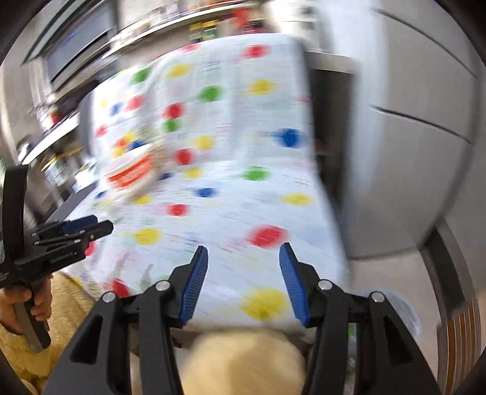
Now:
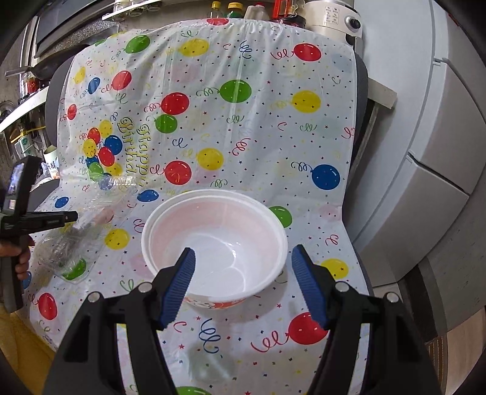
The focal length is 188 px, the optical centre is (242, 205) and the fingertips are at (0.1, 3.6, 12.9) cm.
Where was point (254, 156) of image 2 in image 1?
[234, 134]
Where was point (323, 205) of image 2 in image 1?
[294, 160]
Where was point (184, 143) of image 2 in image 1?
[186, 136]
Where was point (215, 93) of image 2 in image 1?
[200, 98]
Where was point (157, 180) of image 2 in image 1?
[172, 165]
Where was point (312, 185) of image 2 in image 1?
[282, 146]
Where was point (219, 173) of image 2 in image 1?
[212, 151]
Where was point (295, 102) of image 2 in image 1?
[256, 90]
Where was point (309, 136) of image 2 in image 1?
[270, 111]
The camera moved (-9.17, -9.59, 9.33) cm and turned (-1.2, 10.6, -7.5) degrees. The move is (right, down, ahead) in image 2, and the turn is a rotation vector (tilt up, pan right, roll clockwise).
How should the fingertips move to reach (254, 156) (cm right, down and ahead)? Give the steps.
Match in image 1: (234, 134)
Lens distortion: small
Without the rotation = (234, 134) rotated by (1.2, -10.6, 7.5) degrees = (208, 125)
Parallax in x = 208 - 254 = -46 px
Pixels from centre = 208 - 242 = -34 px
Depth = (focal length · move right - pixels from centre · move ahead) / parallax = (188 · (-9.17) - (-34) · 9.33) / (-46) = (-1723.96 - (-317.22)) / (-46) = -1406.74 / (-46) = 30.6 cm
Right of the camera ≈ 1.9 cm
Down from the camera ≈ -8.2 cm
Offset = (right, down, depth) - fingertips = (1.9, -8.2, 30.6) - (0.1, 3.6, 12.9) = (1.8, -11.8, 17.7) cm
Between the fingers? no
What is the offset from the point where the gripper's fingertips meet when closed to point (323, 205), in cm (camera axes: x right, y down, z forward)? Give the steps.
Match in image 1: (294, 160)
Lens distortion: small
Without the rotation = (294, 160) rotated by (1.2, -10.6, 7.5) degrees = (264, 162)
Parallax in x = 264 - 323 = -59 px
Pixels from centre = 264 - 242 = 22 px
Depth = (focal length · move right - pixels from centre · move ahead) / parallax = (188 · (-9.17) - 22 · 9.33) / (-59) = (-1723.96 - 205.26) / (-59) = -1929.22 / (-59) = 32.7 cm
Right of the camera ≈ 15.1 cm
Down from the camera ≈ 0.0 cm
Offset = (right, down, depth) - fingertips = (15.1, 0.0, 32.7) - (0.1, 3.6, 12.9) = (15.0, -3.6, 19.8) cm
Between the fingers? no
